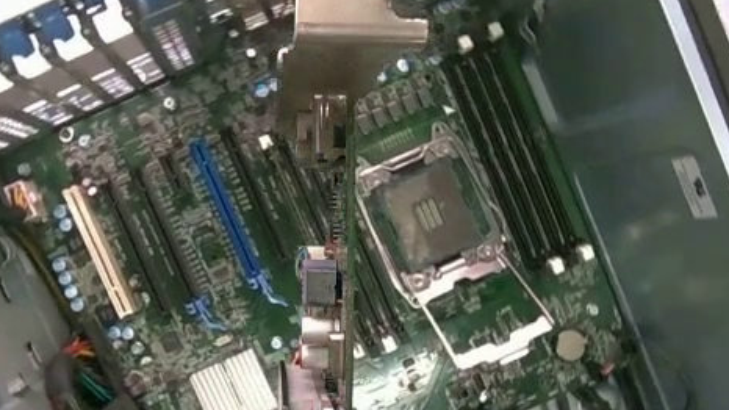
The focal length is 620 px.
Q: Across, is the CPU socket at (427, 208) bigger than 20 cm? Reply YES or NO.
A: NO
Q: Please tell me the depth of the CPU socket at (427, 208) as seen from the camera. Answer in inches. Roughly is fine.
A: In this image, the depth of the CPU socket at (427, 208) is roughly 15 in.
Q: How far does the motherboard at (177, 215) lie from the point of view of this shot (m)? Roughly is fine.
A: The range from the camera to the motherboard at (177, 215) is 0.39 m.
